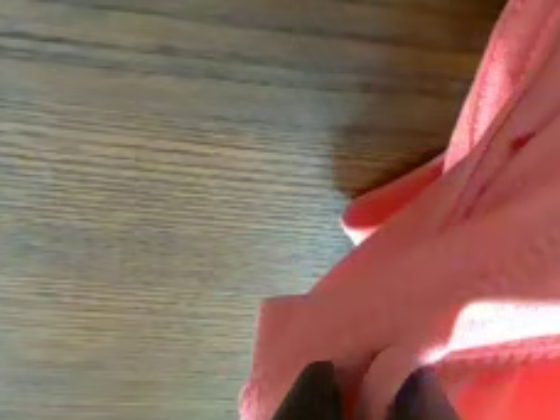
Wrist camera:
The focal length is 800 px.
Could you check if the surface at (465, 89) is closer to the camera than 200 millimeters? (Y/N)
Y
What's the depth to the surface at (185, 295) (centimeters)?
Roughly 18.5 centimeters
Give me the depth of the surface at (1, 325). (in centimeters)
Roughly 18.9 centimeters
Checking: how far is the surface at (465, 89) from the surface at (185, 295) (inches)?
Roughly 3.1 inches
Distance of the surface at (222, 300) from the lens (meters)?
Roughly 0.188 meters
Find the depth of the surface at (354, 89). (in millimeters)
Roughly 143 millimeters
